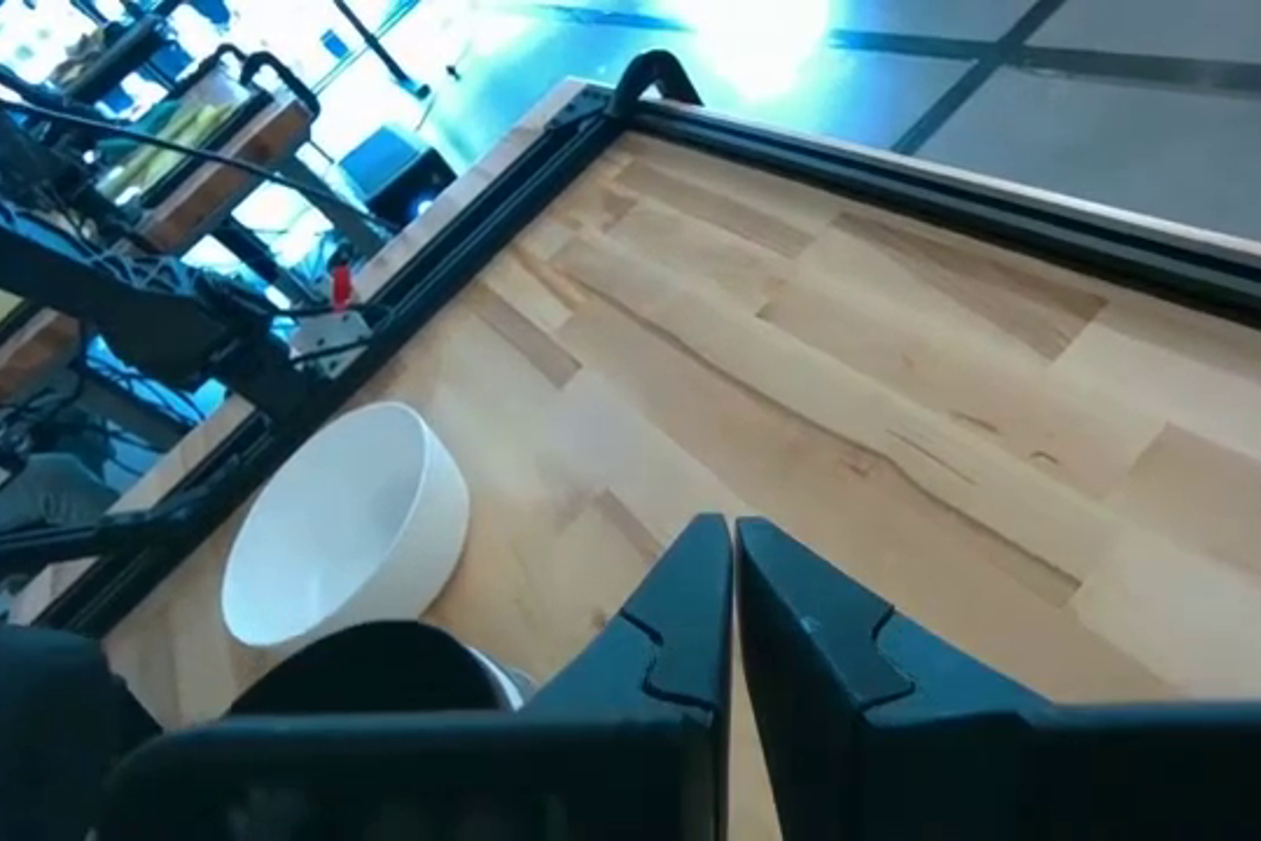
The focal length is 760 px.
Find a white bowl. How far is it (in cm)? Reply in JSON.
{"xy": [349, 538], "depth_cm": 50.1}
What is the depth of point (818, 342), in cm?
41.3
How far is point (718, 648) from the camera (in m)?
0.07
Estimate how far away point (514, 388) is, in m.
0.53
